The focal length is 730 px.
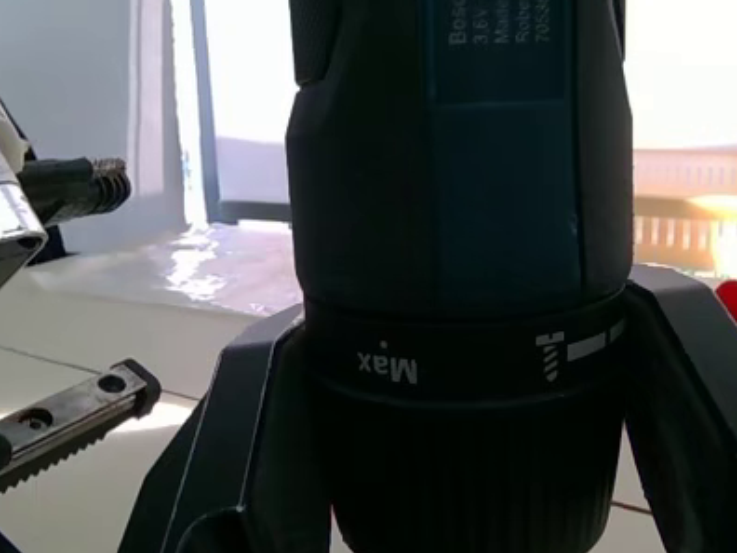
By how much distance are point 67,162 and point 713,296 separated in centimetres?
11.3

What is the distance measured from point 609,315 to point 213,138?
105.4cm

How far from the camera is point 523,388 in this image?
72 mm

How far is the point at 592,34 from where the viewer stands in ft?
0.215

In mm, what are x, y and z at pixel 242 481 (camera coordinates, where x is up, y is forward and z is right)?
(-18, 63, -11)

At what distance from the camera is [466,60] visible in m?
0.064

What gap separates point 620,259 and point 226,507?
45 millimetres

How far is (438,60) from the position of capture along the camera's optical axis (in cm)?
6.5

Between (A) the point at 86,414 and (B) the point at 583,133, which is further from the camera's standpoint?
(A) the point at 86,414

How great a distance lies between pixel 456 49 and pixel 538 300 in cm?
2.5

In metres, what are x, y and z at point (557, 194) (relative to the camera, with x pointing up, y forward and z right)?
(0.008, 0.067, 0.018)

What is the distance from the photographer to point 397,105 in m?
0.067

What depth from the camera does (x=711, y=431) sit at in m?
0.061

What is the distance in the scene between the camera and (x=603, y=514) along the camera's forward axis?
87 millimetres

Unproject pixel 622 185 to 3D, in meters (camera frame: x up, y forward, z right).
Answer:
(0.009, 0.071, 0.025)

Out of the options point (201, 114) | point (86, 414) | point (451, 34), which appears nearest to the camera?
point (451, 34)

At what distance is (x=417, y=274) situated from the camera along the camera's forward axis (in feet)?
0.228

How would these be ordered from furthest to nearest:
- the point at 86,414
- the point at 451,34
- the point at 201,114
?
1. the point at 201,114
2. the point at 86,414
3. the point at 451,34

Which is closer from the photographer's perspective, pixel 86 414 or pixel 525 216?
pixel 525 216

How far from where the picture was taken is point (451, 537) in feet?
0.258

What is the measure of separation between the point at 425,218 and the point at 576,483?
0.115 ft

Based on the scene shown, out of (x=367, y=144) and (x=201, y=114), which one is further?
(x=201, y=114)
